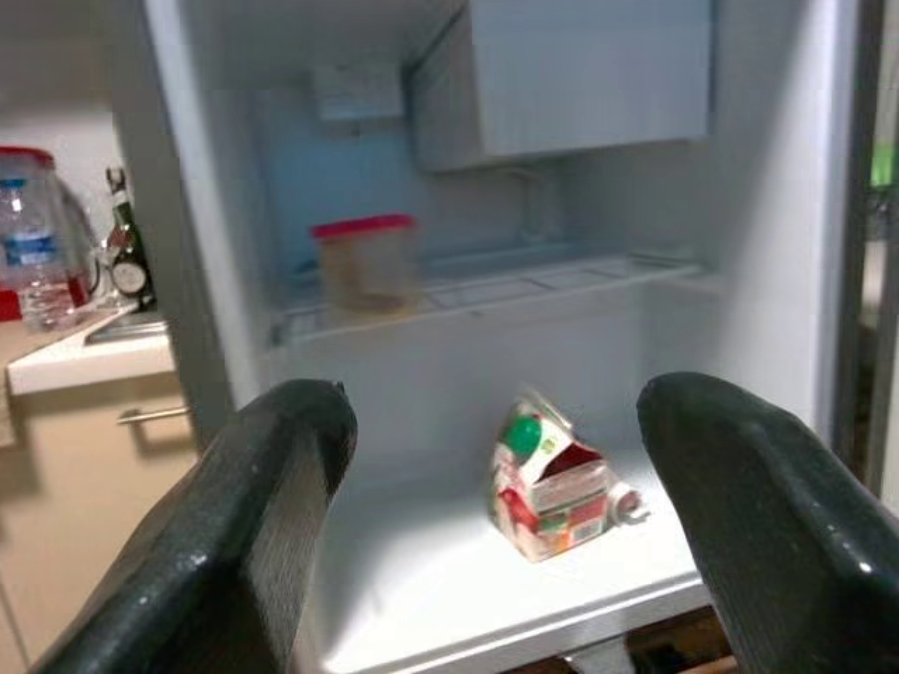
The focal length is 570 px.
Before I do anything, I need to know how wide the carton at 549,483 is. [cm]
11.0 cm
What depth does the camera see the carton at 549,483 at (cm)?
41.4 cm
